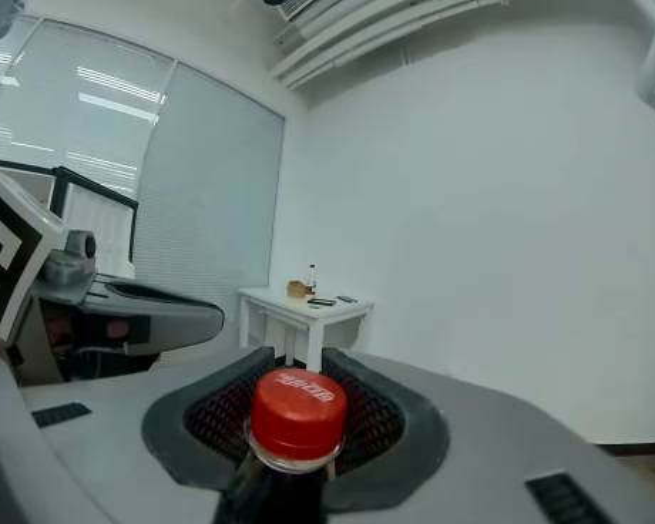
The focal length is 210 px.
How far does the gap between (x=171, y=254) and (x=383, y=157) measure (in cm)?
161.8

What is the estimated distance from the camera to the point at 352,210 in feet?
5.332

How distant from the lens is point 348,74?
1662 millimetres

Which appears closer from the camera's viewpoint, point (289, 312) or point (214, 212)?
point (289, 312)

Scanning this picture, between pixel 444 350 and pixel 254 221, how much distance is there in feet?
5.293

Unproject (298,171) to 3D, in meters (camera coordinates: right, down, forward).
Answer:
(-0.270, -0.871, 1.944)

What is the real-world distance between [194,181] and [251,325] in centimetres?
120.4

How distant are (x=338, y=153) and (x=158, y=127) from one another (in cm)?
139.2

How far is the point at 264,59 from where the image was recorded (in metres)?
1.473

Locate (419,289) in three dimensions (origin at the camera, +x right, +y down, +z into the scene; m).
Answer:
(0.572, 0.177, 1.313)

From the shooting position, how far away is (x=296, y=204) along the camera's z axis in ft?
6.391

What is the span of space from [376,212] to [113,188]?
1.708 meters

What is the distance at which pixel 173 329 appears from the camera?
0.384ft

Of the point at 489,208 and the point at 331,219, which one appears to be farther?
the point at 331,219

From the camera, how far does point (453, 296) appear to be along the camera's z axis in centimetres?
118.7

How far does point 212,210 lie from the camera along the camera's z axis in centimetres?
135.4

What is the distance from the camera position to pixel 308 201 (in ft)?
6.253

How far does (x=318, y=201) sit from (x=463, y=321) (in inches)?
55.37

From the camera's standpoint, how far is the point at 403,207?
138.2 centimetres

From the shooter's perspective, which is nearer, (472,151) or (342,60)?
(472,151)

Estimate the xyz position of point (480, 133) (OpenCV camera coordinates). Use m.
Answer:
(0.956, -0.751, 1.051)
